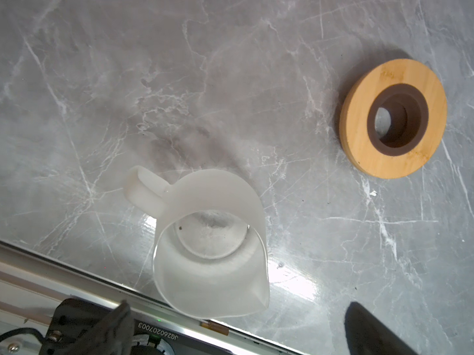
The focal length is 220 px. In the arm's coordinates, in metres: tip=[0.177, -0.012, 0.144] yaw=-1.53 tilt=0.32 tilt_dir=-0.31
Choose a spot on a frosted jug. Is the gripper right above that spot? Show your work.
Frosted jug: pixel (209, 242)
Going straight down, the gripper lands at: (222, 220)
Offset right in the image ~ -0.014 m
Offset up in the image ~ -0.023 m
Image right, in the arm's axes = (cos(yaw), sin(yaw)) = (cos(-1.53), sin(-1.53)) = (0.041, -0.999)
Image up, in the arm's axes = (-sin(yaw), cos(yaw)) = (0.999, 0.041)
Move = offset right * image right + offset up * image up = -0.014 * (0.041, -0.999) + (-0.023) * (0.999, 0.041) = (-0.024, 0.013) m
Goal = tip + move = (0.177, -0.012) + (-0.024, 0.013) = (0.153, 0.001) m
Distance to move = sqrt((-0.024)**2 + 0.013**2) = 0.027 m
Lined up (within 0.02 m)? 0.027 >= 0.02, so no
